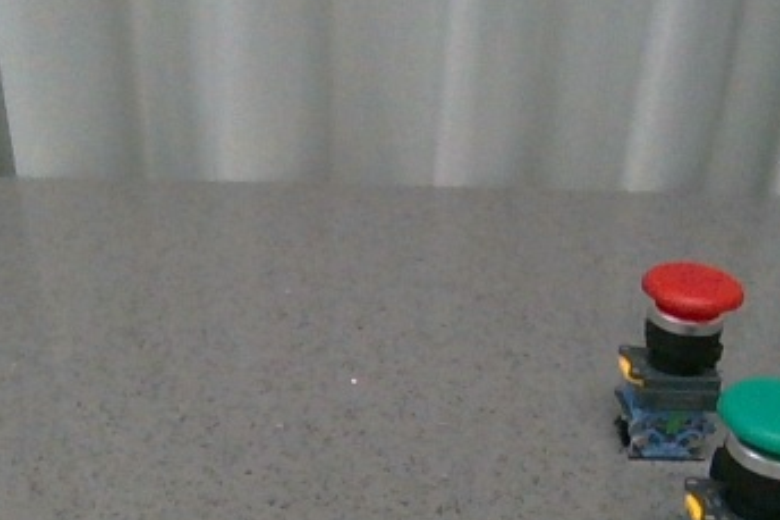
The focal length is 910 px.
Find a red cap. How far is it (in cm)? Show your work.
Position in the image: (688, 289)
Edge pixels: (645, 291), (742, 291)
Size in the image = 742 - 645 = 97 px
True size ≈ 3.6 cm
Depth = focal length * true size / size in the image = 910 * 3.6 / 97 = 33.8 cm
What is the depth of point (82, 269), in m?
0.547
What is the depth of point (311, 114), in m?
0.666
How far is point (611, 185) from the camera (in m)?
0.678
